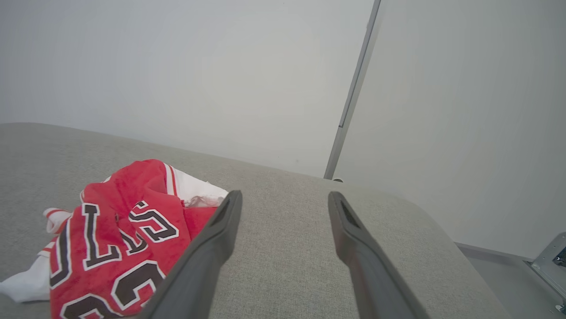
Is the spot at [131, 242] nearer to the point the photo was taken from than the spot at [316, 107]?
yes

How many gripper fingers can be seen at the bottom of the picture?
There are two gripper fingers.

I'm wondering how far the spot at [384, 224] is from the garment at [119, 230].
384 millimetres

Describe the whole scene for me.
A crumpled piece of clothing with bold lettering rests on the left of a wide grey surface. Two dark gripper fingers reach in from the bottom, and a plain pale wall with a thin upright strip stands behind.

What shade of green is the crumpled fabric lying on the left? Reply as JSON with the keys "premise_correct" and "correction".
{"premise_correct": false, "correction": "The crumpled fabric on the left is not green; it is mostly red, with white parts and black lettering."}

In terms of depth, which comes first from the camera: the spot at [249, 151] or the garment at [119, 230]?
the garment at [119, 230]

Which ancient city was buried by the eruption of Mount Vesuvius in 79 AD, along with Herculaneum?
Pompeii

